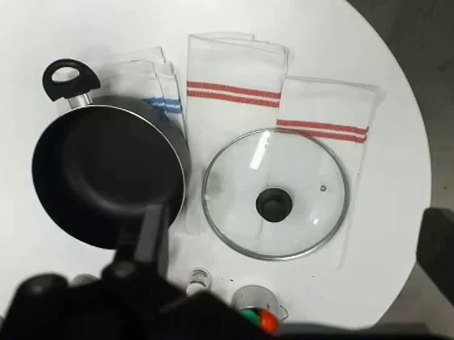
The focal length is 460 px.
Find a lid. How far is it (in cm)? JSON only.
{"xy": [275, 199], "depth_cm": 74.9}
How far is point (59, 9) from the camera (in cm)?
72.6
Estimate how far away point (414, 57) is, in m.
1.40
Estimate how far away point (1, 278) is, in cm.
95.2
